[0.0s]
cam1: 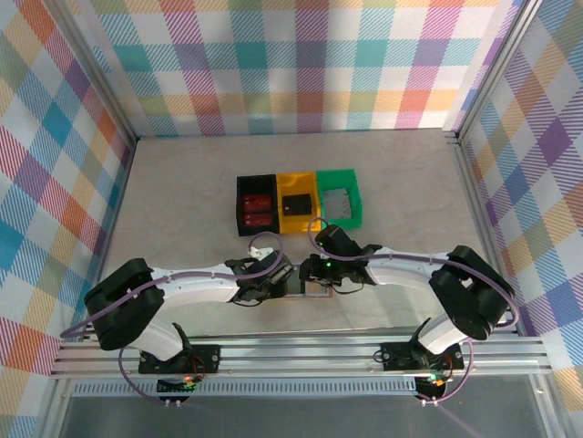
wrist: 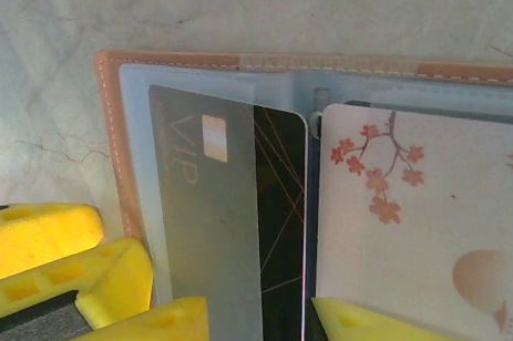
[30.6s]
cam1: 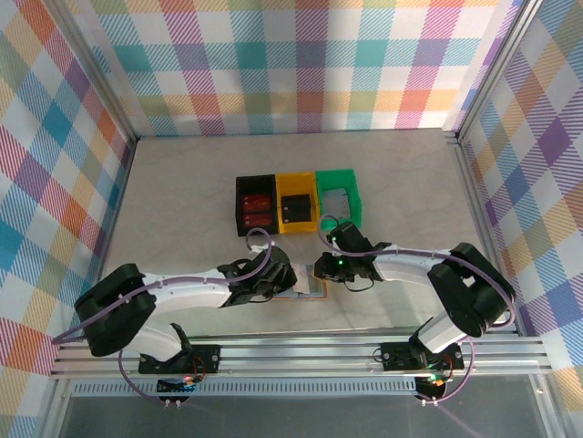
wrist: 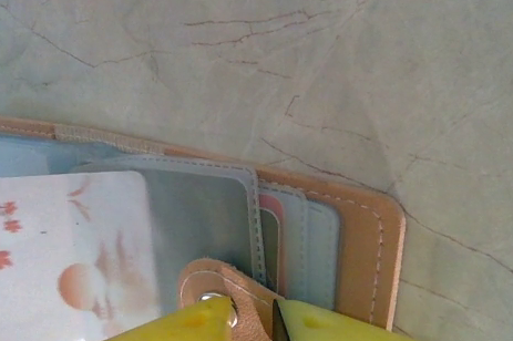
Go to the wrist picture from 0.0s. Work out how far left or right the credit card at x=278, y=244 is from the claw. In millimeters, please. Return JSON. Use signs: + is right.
{"right_mm": 5}
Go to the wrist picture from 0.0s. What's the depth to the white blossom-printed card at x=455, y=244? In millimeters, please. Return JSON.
{"estimate_mm": 84}
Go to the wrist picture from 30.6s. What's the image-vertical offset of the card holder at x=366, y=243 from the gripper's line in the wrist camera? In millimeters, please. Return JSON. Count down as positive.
{"down_mm": -21}
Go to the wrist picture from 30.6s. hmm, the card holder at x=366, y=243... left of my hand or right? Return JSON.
{"estimate": "right"}
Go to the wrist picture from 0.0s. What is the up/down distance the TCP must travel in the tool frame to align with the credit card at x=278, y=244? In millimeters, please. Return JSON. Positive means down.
{"down_mm": -6}
